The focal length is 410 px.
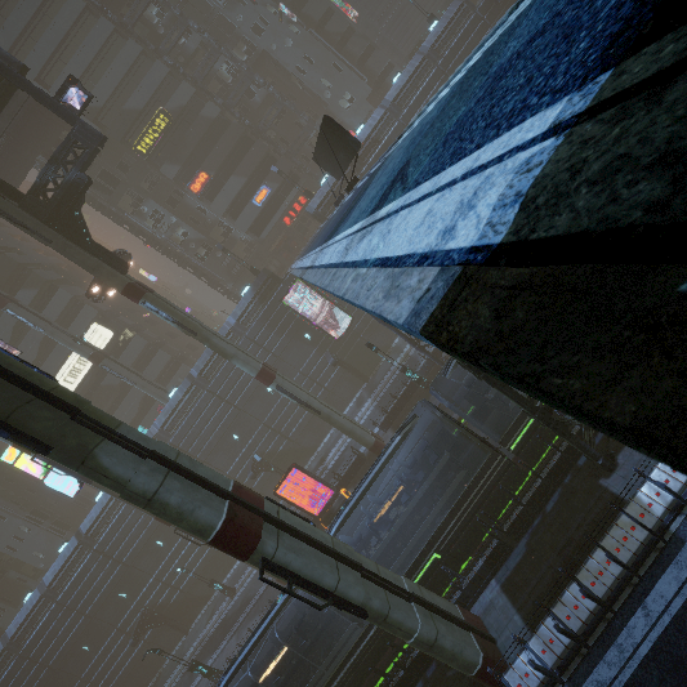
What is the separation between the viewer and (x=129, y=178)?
45548 mm

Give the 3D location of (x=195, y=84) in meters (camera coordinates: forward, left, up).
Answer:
(43.64, 15.77, 27.82)

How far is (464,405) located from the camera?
24.1 m

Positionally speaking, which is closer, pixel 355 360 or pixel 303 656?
pixel 303 656

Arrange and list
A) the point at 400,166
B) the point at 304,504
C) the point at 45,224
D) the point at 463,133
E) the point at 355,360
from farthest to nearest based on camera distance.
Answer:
1. the point at 355,360
2. the point at 304,504
3. the point at 45,224
4. the point at 400,166
5. the point at 463,133

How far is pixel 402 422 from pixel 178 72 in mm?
42084

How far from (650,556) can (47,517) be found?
65.5 m

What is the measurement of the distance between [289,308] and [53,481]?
20987 millimetres

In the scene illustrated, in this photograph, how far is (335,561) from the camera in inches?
483

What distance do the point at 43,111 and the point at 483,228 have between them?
49.3m

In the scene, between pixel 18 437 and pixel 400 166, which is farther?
pixel 18 437

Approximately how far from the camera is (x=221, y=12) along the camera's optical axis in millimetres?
43794

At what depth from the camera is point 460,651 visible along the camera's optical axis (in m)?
12.5

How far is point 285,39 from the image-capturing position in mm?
45023

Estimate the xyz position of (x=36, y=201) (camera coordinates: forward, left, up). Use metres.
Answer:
(23.48, 17.14, 8.01)

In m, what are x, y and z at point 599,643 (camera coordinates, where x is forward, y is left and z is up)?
(11.32, -7.01, -8.15)

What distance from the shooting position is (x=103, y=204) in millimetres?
49780

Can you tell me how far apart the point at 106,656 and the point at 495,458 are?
45715 millimetres

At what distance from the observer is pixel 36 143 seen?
131 ft

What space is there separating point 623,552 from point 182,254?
48024mm

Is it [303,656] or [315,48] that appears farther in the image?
[315,48]

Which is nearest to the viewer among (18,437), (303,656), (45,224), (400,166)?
(400,166)

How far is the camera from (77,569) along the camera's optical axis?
1574 inches
